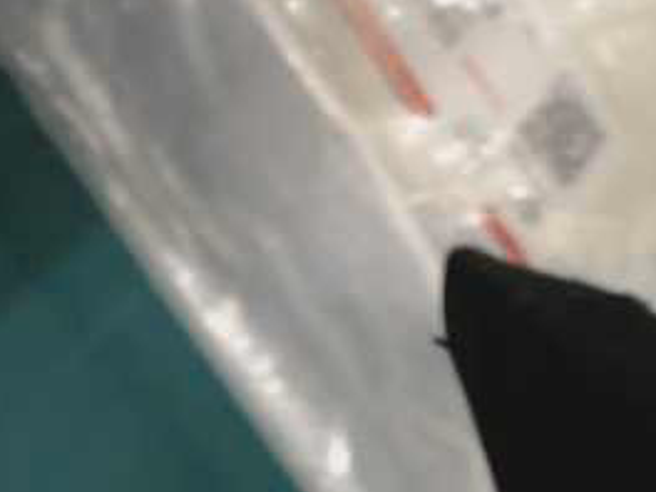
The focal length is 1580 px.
[INFO] line length the surface at (391,361) to the surface at (118,88): 6 centimetres
[INFO] the surface at (391,361) camera distance: 23 centimetres
[INFO] more distant: the surface at (525,428) or the surface at (187,277): The surface at (187,277)
[INFO] depth of the surface at (629,187): 26 centimetres
[INFO] the surface at (627,85) distance to camera: 25 centimetres
[INFO] camera depth of the surface at (411,398): 23 centimetres
[INFO] depth to the surface at (118,88): 20 centimetres
[INFO] the surface at (627,85) → the surface at (187,277) length: 8 centimetres
